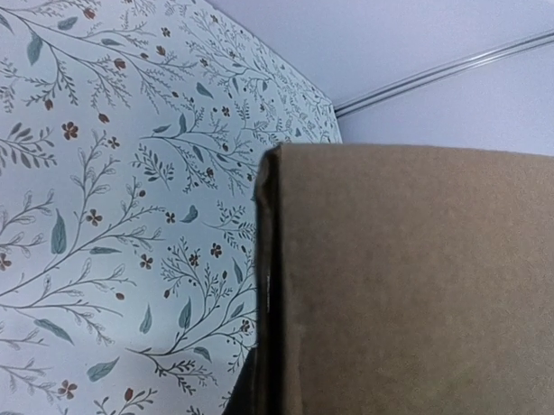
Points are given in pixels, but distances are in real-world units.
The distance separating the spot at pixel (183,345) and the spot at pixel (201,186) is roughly 6.9 in.
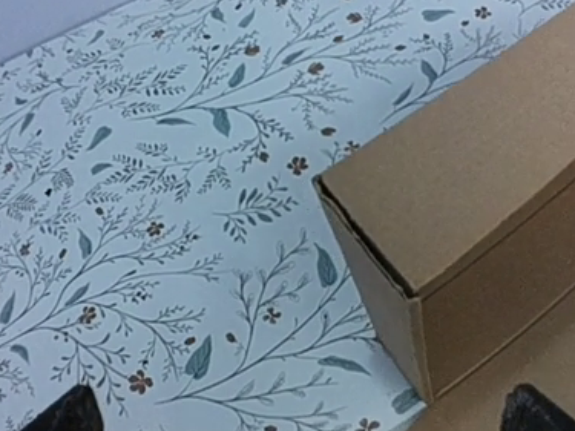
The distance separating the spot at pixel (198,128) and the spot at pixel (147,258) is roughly 5.1 in.
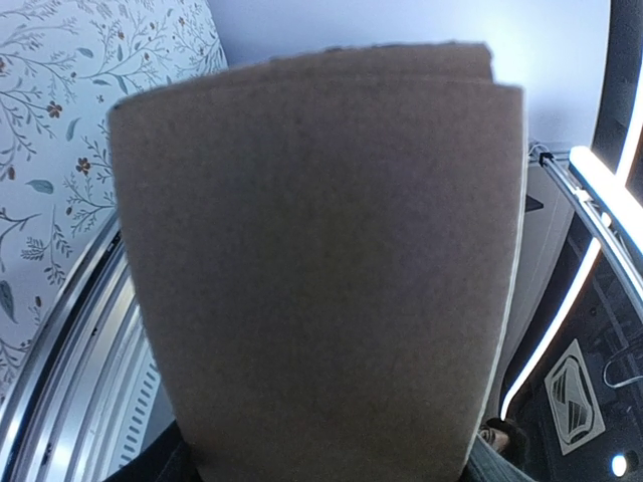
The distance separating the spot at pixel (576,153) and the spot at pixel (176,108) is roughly 33.8 in.
